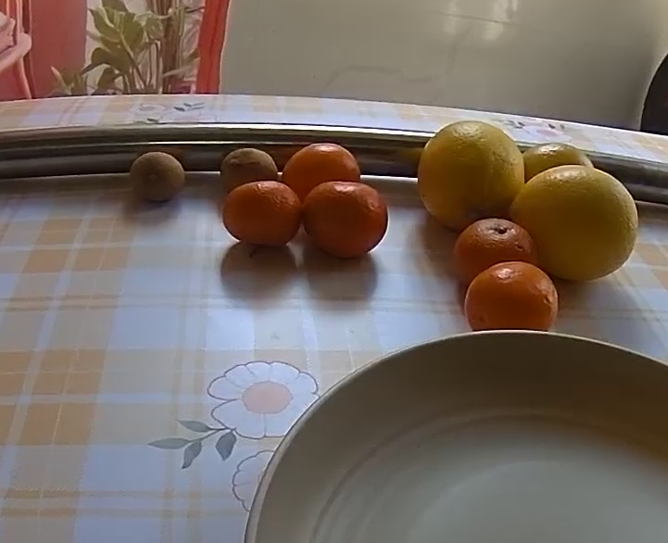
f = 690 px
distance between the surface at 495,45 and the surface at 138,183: 1.311 metres.
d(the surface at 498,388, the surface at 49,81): 0.840 metres.
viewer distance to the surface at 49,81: 0.873 metres.
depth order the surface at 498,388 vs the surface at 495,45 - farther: The surface at 495,45.
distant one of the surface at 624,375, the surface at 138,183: The surface at 138,183.
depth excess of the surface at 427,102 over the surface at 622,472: 1.314 metres.
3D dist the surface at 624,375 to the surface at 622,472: 0.036 metres.
